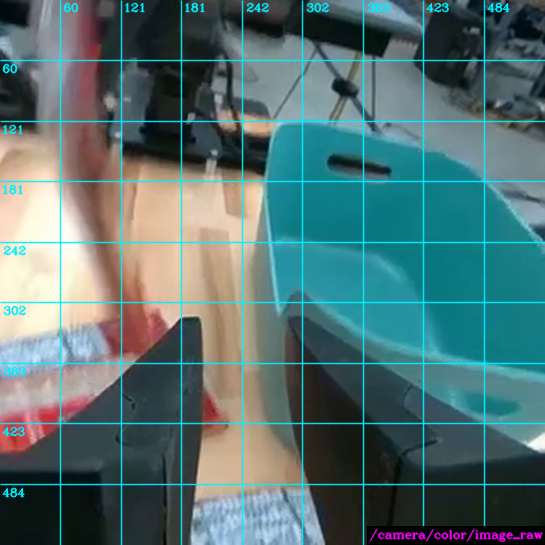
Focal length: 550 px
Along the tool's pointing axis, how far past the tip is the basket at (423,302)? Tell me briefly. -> Something like 0.339 m.
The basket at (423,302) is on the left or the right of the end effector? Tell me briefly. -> Right!
